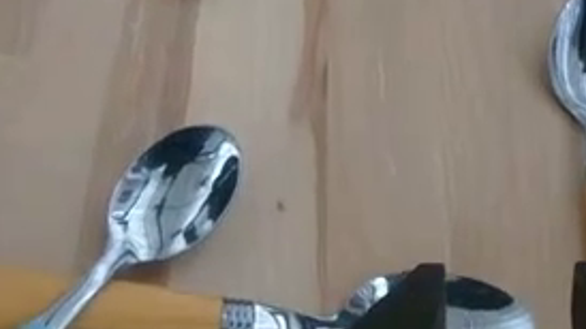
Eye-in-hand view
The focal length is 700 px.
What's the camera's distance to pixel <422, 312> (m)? Pixel <422, 312> sits about 0.083 metres away.
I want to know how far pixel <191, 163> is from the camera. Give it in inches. It's roughly 8.0 inches from the lens.
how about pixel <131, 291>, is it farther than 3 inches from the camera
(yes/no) yes
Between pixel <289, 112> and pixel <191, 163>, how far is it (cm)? Estimated: 5.4 centimetres.
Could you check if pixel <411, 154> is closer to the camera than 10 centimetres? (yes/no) no
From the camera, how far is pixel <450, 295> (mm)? Looks like 212 millimetres.
